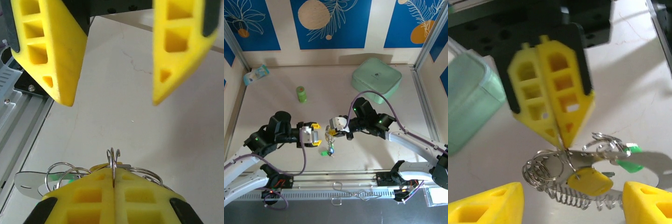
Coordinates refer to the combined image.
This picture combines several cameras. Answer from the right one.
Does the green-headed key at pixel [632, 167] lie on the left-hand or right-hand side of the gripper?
right
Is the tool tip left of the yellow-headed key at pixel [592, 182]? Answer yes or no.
Yes
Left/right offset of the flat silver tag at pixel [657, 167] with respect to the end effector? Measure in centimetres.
6.5 right
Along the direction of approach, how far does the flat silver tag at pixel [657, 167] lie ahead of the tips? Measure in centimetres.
5.0
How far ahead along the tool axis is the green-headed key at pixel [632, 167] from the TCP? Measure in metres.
0.051
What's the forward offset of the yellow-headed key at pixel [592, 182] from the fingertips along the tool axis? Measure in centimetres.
4.0
